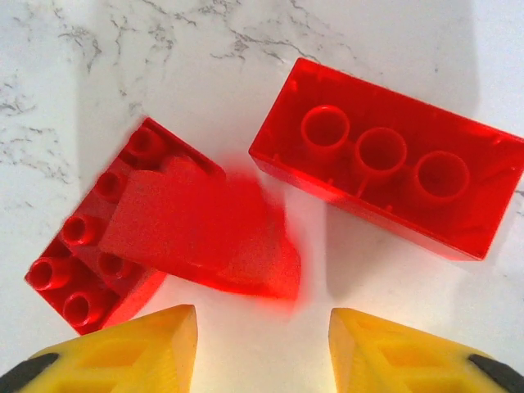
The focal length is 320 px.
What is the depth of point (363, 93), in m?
0.087
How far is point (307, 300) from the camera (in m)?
0.101
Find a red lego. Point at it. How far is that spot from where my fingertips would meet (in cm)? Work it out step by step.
Where the fingertips would meet: pixel (263, 323), depth ≈ 9.3 cm
Red lego: pixel (428, 173), depth ≈ 8.2 cm
Forward = object depth − fingertip depth = 8.2 − 9.3 = -1.1 cm
Right of the fingertips ≈ 4.2 cm
Down from the fingertips ≈ -4.2 cm
Straight-line distance = √(forward² + right² + down²) = √((-1.1)² + 4.2² + (-4.2)²) = 6.0 cm
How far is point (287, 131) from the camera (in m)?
0.091
